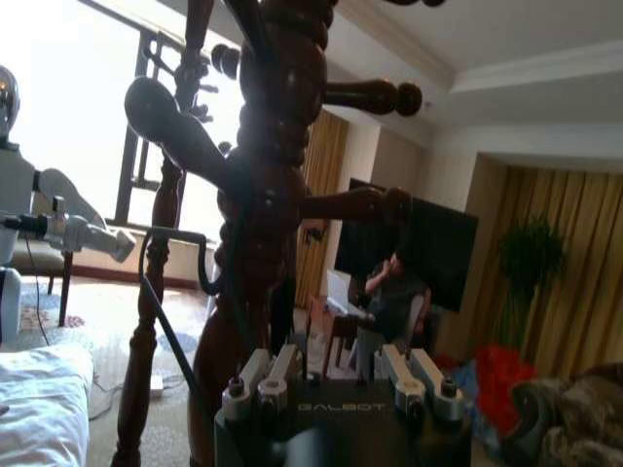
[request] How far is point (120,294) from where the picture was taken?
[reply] 3576 mm
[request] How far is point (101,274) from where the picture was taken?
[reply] 3762 mm
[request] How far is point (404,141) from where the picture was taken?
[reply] 4733 mm
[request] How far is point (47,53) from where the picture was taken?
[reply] 3370 mm
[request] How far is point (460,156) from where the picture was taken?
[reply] 4381 mm
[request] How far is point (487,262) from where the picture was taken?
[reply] 4752 mm
